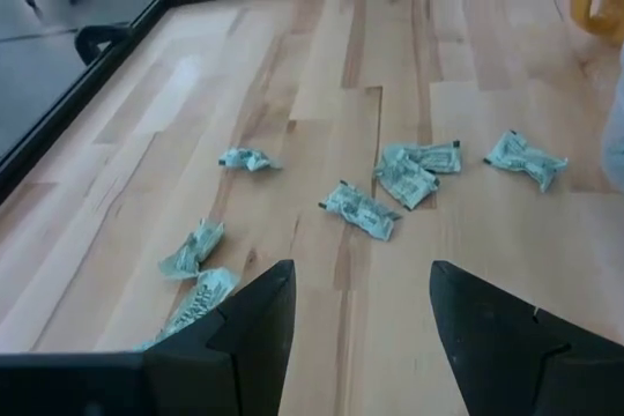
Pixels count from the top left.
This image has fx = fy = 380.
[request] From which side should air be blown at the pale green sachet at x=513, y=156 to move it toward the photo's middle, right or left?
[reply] Right.
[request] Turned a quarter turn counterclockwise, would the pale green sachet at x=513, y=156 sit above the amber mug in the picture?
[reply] No.
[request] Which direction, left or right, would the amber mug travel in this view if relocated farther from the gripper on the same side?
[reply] Right.
